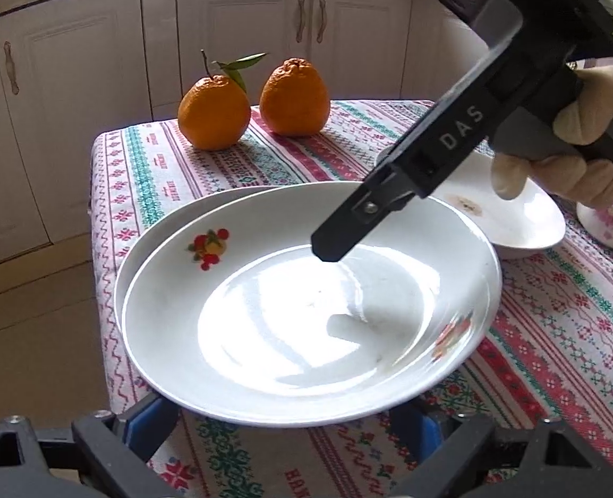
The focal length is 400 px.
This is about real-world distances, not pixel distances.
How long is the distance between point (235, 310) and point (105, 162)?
29.7 cm

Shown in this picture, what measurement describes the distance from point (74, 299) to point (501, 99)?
1.119 m

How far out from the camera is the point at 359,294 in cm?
19.0

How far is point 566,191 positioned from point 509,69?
0.084 meters

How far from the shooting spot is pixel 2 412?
66.9 centimetres

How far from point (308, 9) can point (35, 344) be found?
117.5cm

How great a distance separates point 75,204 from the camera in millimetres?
966

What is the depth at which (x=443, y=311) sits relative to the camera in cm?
16.6

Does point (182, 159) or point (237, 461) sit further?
point (182, 159)

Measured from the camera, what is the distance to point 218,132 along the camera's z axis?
0.390 metres

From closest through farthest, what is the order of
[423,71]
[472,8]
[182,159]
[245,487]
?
[245,487] < [472,8] < [182,159] < [423,71]

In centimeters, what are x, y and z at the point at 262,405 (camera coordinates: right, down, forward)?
(-1.5, 5.5, 13.3)

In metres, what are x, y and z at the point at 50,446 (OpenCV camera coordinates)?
(-0.064, 0.047, 0.074)

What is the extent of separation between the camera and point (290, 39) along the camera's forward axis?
1017 mm

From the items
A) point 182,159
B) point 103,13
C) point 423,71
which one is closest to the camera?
point 182,159

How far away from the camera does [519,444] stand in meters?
0.081

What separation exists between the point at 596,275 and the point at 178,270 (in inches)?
13.61

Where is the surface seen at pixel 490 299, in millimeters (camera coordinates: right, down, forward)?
(69, 17, 136)

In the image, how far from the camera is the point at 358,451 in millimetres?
164

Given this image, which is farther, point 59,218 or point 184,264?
point 59,218

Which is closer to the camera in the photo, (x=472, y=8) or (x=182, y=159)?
(x=472, y=8)

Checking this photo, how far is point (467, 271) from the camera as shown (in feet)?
0.541

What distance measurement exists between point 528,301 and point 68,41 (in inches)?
39.81
